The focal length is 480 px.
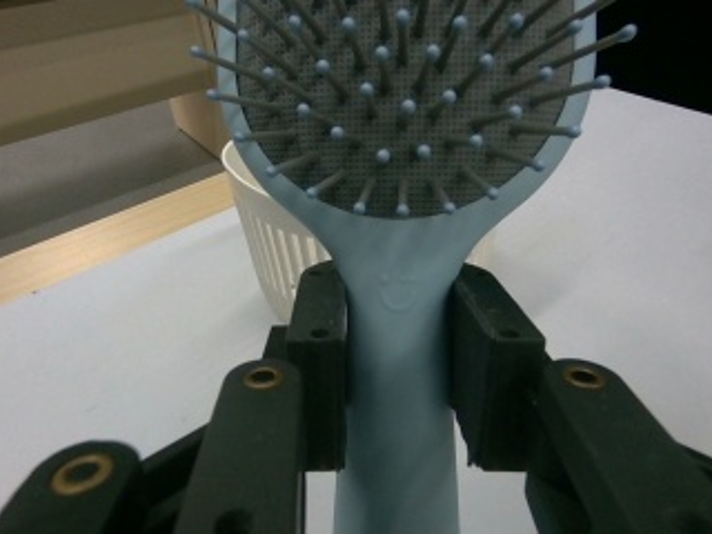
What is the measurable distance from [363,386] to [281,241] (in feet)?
0.496

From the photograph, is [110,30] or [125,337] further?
[110,30]

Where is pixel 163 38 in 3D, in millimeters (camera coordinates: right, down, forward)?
(-593, -702, 1478)

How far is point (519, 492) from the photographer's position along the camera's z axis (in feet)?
0.709

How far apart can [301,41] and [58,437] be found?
24.9 centimetres

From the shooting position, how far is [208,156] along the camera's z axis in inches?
79.02

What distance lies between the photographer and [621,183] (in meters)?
0.412

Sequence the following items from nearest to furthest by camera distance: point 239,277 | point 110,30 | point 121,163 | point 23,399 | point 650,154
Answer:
point 23,399
point 239,277
point 650,154
point 110,30
point 121,163

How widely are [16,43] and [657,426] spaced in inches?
64.17

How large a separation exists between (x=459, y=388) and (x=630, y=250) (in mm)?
314

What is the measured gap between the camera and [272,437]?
5.8cm

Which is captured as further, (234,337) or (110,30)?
(110,30)

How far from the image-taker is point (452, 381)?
0.093 meters

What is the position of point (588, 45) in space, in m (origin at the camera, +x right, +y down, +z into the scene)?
(0.038, -0.036, 0.078)

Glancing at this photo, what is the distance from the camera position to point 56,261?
0.387 m

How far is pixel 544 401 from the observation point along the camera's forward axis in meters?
0.070

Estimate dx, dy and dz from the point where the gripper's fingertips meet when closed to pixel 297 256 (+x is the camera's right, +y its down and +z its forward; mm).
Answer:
(-38, -13, 122)

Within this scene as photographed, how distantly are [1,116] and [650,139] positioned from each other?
1.548m

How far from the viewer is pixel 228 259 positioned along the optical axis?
35.1cm

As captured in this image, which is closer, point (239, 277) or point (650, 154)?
point (239, 277)

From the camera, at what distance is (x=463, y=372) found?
87mm

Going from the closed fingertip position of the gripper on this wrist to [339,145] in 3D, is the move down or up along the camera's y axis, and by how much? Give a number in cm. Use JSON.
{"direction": "up", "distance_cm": 2.9}

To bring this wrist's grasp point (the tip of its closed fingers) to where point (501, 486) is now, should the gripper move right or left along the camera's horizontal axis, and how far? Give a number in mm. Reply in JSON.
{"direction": "right", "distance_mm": 57}

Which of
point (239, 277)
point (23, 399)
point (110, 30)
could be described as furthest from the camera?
point (110, 30)

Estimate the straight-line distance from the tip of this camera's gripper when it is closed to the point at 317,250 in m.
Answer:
0.116

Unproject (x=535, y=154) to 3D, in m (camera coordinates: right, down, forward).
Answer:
(0.032, -0.020, 0.085)
